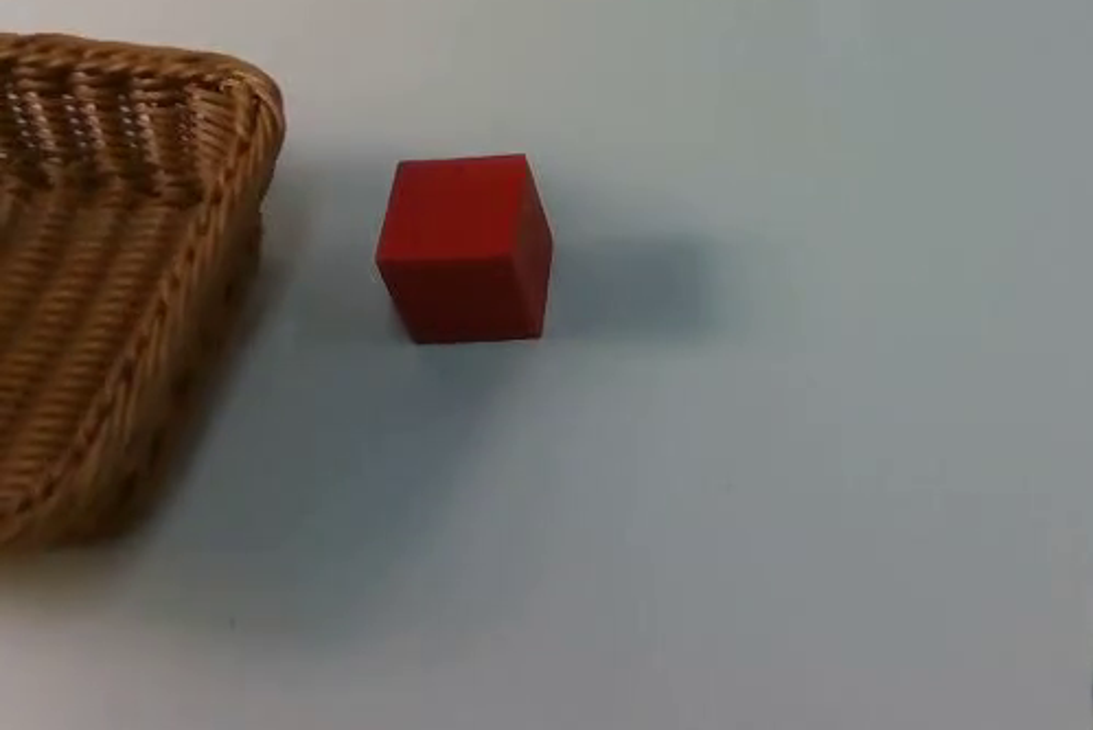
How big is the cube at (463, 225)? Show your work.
Physical size ≈ 6.9 cm
Edges: (460, 159), (470, 343)
Size in the image = sqrt((470 - 460)^2 + (343 - 159)^2) = 184 px
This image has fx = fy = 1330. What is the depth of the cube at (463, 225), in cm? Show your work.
Distance = focal length * physical size / size in the image = 1330 * 6.9 / 184 = 49.9 cm
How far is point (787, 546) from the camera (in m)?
0.434
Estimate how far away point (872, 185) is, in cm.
53.1
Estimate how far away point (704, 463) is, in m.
0.458
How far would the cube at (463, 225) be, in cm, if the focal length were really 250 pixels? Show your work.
Distance = focal length * physical size / size in the image = 250 * 6.9 / 184 = 9.4 cm
